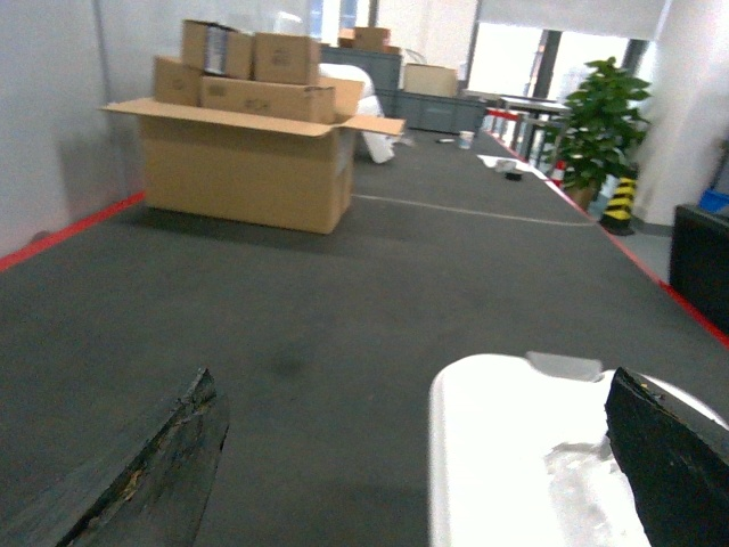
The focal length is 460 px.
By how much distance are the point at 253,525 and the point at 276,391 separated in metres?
0.186

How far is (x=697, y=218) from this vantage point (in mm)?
956

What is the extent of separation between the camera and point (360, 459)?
0.495 meters

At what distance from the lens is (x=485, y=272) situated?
981mm

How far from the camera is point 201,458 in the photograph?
0.285 feet

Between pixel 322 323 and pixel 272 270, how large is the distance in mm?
203

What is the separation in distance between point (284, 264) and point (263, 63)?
0.466 metres

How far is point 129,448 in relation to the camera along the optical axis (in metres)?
0.072

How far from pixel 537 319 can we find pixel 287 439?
51.2 cm

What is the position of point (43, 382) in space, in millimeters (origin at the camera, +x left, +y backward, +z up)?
(397, -554, -118)

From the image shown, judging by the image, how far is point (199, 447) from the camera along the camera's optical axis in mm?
87

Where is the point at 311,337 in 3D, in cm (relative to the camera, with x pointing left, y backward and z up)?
(9.3, -69.5, -8.0)

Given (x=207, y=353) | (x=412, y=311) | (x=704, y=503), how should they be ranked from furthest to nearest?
(x=412, y=311)
(x=207, y=353)
(x=704, y=503)

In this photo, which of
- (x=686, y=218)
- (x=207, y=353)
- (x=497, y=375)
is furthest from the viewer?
(x=686, y=218)

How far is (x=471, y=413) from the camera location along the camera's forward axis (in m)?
0.341

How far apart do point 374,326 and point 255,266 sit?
292 mm

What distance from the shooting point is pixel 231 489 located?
447 millimetres

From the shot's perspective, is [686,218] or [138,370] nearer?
[138,370]

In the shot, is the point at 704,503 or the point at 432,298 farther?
the point at 432,298

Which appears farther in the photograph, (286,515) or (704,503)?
(286,515)

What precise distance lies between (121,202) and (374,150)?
95.4cm

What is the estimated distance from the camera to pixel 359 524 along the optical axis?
426 millimetres

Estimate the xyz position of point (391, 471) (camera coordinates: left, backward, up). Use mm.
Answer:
(-19, -485, -197)
